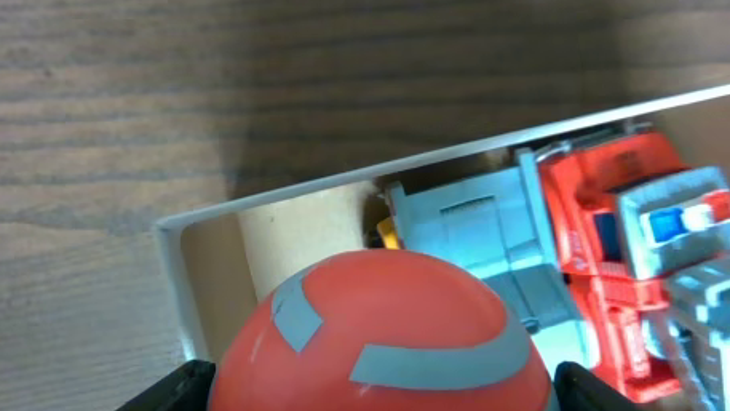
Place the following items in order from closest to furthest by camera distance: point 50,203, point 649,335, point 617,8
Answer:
point 649,335 < point 50,203 < point 617,8

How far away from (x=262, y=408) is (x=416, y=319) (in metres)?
0.027

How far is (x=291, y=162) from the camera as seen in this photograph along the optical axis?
0.724 ft

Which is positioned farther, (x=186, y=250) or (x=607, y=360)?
(x=186, y=250)

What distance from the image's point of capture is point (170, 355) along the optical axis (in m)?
0.219

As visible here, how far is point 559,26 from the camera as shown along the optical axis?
0.757 feet

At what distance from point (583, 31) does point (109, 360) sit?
25.1 cm

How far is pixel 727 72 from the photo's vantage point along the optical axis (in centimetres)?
23.9

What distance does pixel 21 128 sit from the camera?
0.690 feet

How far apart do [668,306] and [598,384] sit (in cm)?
10.0

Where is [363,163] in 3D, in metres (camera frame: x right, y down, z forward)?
(0.000, -0.018, 0.224)

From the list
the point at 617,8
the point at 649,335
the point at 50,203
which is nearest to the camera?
the point at 649,335

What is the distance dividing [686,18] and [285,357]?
252mm

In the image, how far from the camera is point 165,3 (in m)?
0.214

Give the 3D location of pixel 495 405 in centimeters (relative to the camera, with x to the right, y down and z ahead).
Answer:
(1.9, 2.9, 7.5)

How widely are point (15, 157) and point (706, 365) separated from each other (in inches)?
10.22

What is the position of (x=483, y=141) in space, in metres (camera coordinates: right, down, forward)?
(0.047, -0.026, 0.206)

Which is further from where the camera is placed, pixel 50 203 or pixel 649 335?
pixel 50 203

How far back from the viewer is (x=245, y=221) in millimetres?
219

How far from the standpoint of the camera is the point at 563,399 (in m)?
0.082

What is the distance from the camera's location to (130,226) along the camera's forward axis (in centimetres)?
21.5

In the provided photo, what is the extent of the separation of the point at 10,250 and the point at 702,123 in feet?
1.008

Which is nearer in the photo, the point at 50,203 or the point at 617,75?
the point at 50,203
